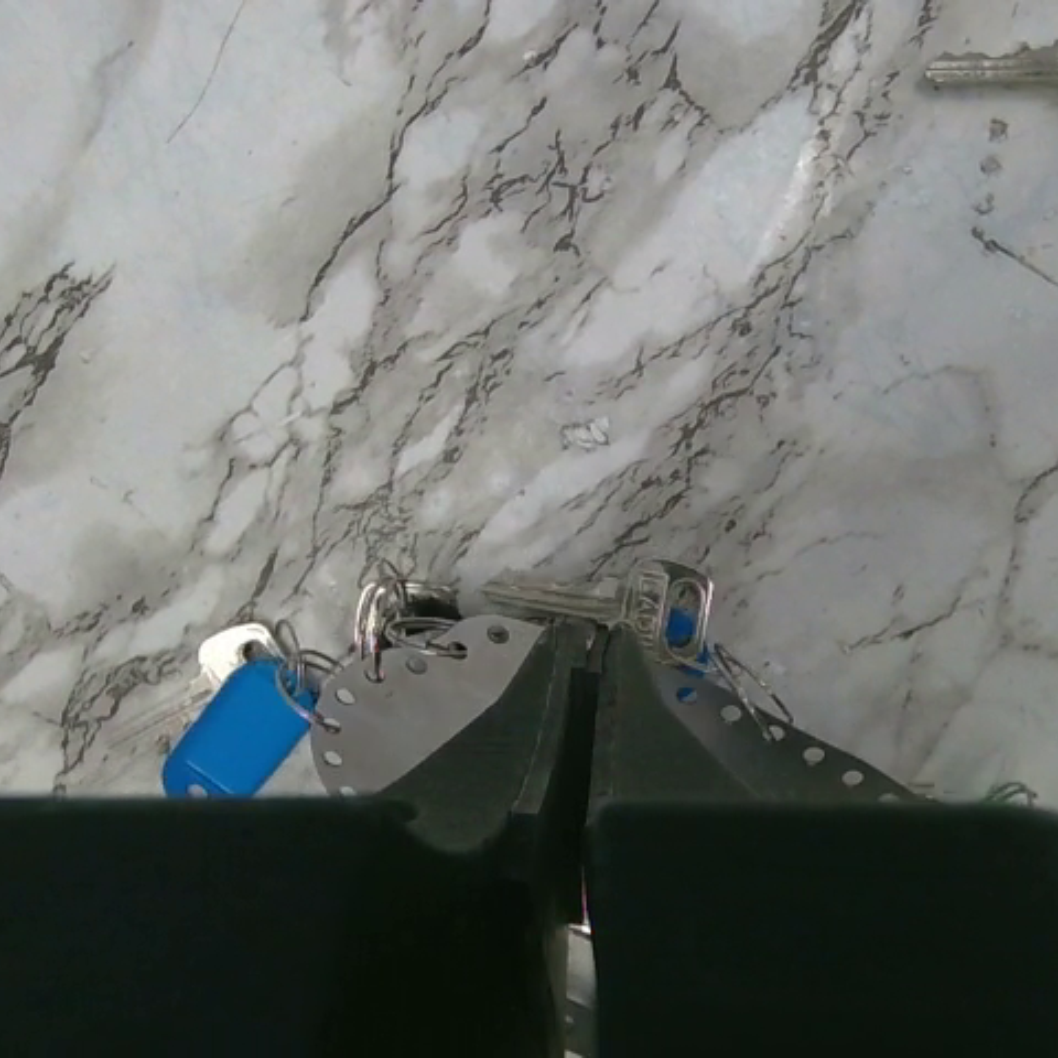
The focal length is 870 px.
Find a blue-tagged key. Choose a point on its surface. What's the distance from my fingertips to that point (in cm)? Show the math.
Where the fingertips would meet: at (594, 649), depth ~ 14.9 cm
Blue-tagged key: at (252, 726), depth ~ 20.6 cm
Ahead = object depth - fingertip depth = 20.6 - 14.9 = 5.7 cm
Right of the fingertips ~ -8.4 cm
Down from the fingertips ~ 2.6 cm
Total distance = sqrt(ahead**2 + right**2 + down**2) = sqrt(5.7**2 + (-8.4)**2 + 2.6**2) = 10.5 cm
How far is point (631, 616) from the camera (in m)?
0.20
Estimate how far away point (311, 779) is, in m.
0.21
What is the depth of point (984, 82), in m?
0.19
